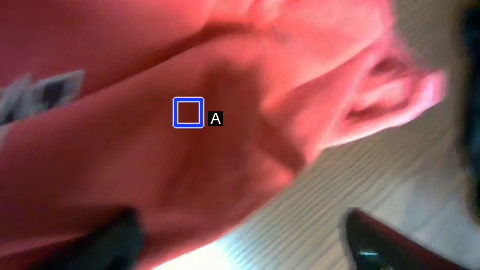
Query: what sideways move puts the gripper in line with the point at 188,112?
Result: Left: 0.9 inches
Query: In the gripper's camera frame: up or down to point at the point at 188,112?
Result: Up
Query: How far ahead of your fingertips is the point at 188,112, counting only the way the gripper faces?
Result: About 1.2 inches
